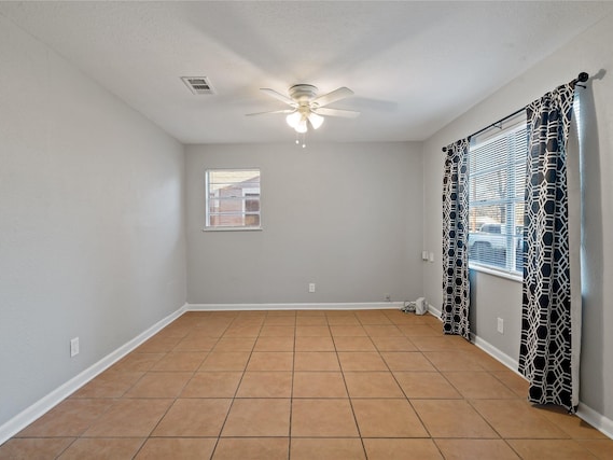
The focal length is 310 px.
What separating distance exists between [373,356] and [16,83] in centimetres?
354

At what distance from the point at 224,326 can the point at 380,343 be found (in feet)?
6.50

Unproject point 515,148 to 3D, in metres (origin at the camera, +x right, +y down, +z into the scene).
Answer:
(1.90, -0.75, 2.86)

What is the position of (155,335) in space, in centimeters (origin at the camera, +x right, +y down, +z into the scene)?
(-181, 127, 373)

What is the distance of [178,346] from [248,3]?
3.22 meters

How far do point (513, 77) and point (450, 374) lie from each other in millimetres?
2652

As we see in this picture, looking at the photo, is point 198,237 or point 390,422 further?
point 198,237

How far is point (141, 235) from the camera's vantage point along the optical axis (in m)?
3.51

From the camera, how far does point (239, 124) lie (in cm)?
390

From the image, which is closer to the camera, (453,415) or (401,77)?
(453,415)

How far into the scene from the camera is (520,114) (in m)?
2.73

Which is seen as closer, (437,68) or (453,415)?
(453,415)

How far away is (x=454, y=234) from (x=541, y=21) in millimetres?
2257

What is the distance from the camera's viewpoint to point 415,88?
2.96 metres

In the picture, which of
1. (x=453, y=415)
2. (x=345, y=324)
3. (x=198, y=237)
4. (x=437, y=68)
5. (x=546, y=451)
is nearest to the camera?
(x=546, y=451)

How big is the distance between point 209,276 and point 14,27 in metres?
3.55

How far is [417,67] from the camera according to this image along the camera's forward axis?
8.35 feet

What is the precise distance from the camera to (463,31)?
6.83 feet

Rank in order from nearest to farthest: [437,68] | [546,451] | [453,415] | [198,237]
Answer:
[546,451]
[453,415]
[437,68]
[198,237]

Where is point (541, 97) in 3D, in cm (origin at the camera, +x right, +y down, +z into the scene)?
(179, -101, 240)

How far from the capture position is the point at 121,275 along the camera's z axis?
310 cm

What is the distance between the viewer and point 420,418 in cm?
213

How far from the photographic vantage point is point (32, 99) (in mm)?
2087
